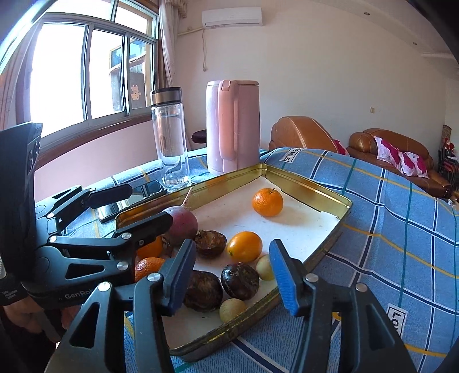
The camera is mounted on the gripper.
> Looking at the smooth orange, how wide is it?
~1.5 inches
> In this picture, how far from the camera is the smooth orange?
~7.1 inches
